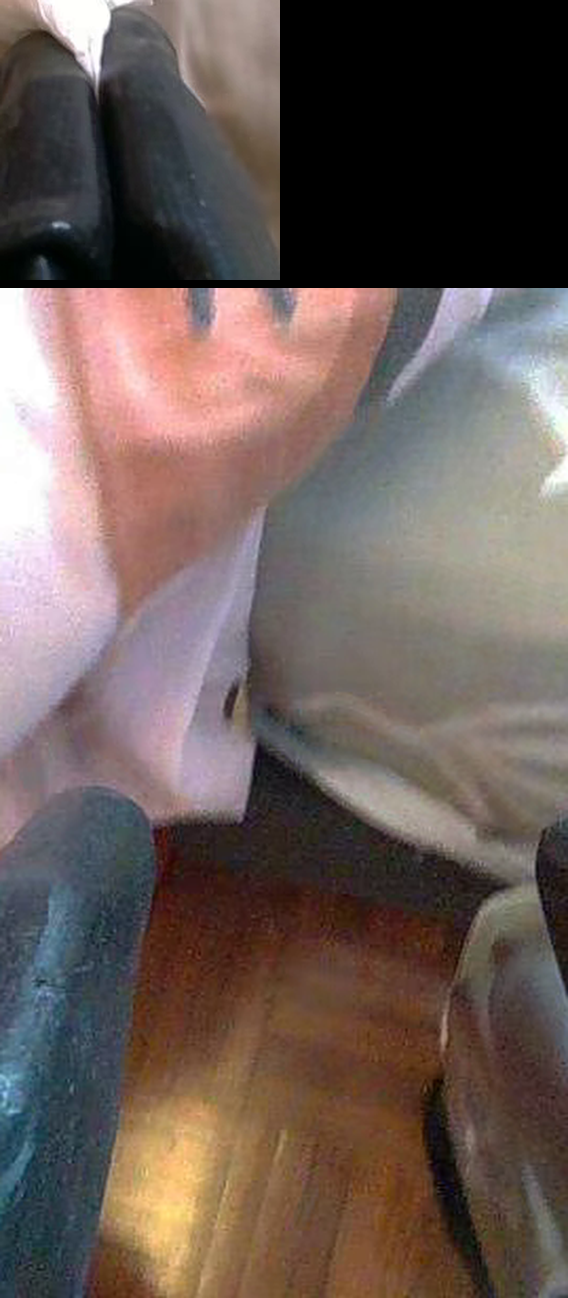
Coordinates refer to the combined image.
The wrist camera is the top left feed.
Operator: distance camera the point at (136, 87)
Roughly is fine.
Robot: 8 centimetres
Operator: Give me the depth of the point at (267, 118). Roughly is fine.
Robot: 14 centimetres
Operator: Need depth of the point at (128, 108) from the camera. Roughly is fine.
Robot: 7 centimetres
